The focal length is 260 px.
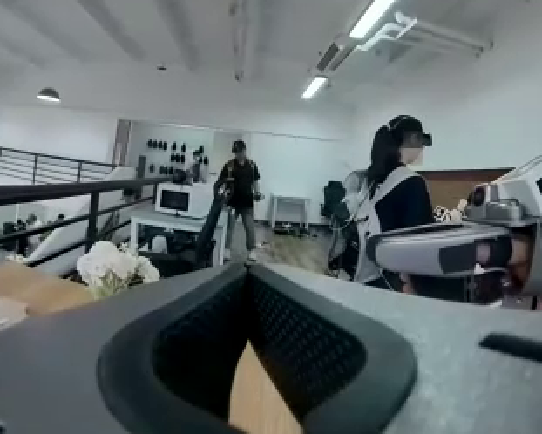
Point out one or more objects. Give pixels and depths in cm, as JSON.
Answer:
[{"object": "flowers", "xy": [115, 264], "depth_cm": 46.1}]

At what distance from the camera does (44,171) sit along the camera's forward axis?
5433mm

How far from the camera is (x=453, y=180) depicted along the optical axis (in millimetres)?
3097

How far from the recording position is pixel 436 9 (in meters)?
2.22

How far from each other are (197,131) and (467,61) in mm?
5280

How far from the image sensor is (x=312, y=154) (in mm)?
5812

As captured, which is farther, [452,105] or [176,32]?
[176,32]

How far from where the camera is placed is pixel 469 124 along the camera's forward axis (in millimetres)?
2765

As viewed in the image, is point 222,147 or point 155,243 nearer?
point 155,243

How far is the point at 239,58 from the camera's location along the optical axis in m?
4.20

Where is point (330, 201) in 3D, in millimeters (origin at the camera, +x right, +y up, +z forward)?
(1338, 329, 5984)

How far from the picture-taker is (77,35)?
3.62m

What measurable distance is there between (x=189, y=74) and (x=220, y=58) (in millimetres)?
980

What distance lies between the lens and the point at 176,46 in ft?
13.11

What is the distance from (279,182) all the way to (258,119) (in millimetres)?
1498

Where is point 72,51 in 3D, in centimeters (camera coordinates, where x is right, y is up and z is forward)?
(-466.3, 361.6, 424.4)

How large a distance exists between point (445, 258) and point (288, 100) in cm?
595.4

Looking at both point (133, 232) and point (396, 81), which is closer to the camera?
point (133, 232)
